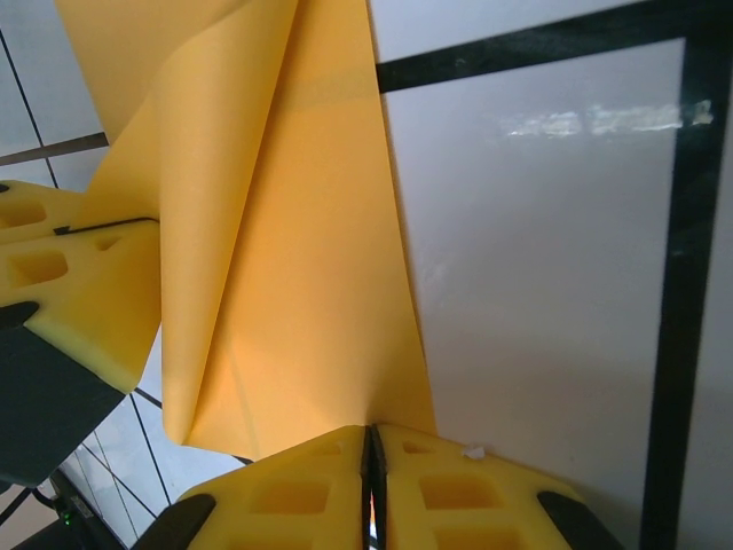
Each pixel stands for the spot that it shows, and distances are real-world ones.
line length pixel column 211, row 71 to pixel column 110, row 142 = 79 mm
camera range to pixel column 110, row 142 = 127 mm
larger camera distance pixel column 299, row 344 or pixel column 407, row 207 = Pixel column 299, row 344
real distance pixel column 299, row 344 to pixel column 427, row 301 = 37 mm
